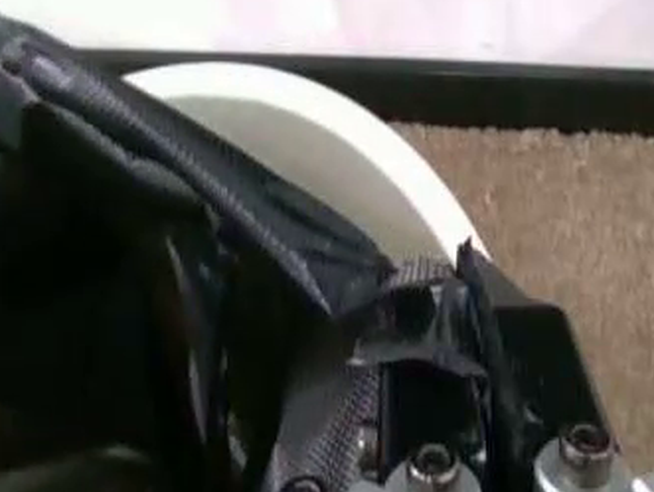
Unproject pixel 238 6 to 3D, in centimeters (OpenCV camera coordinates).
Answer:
(-7.1, -14.5, 53.8)

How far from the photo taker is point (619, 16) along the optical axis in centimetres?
44.6

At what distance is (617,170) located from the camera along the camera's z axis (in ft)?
1.64

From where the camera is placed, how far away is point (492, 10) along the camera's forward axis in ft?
1.55

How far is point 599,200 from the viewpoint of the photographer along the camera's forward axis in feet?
1.62

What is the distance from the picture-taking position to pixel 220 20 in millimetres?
555

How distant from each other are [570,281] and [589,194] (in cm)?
6.2

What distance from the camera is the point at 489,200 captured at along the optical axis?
518mm

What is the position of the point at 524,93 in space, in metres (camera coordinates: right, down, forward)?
(0.161, -0.092, 0.512)

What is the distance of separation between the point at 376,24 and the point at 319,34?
5.1 centimetres

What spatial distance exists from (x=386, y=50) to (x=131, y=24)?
227 millimetres

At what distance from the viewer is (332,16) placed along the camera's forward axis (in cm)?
51.8

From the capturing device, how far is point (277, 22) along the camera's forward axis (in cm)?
53.8

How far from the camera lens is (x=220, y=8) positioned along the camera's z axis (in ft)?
1.79

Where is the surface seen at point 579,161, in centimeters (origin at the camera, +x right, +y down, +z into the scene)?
(20.8, -5.2, 51.2)
